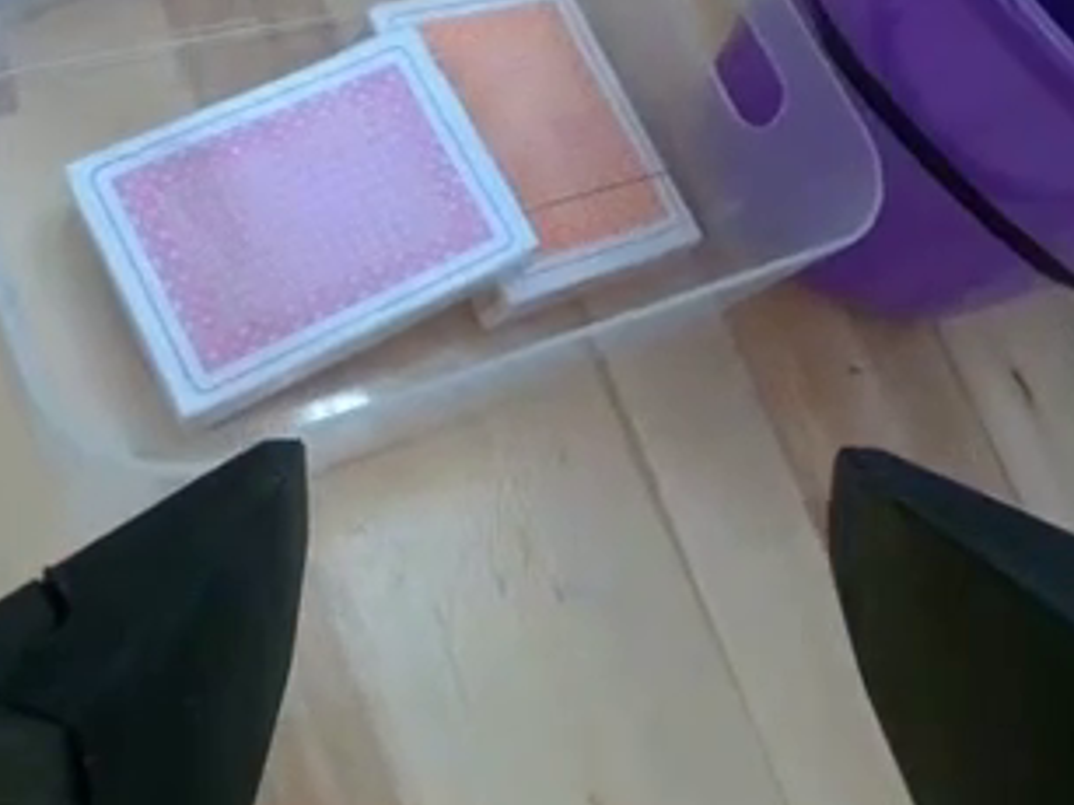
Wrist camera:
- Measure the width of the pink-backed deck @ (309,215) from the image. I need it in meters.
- roughly 0.093 meters
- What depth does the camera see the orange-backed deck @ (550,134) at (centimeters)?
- Somewhere near 31.2 centimeters.
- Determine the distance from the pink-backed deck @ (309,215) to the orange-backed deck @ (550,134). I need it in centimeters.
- Straight line: 8.0 centimeters.
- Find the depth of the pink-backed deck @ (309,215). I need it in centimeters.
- 26.4 centimeters.
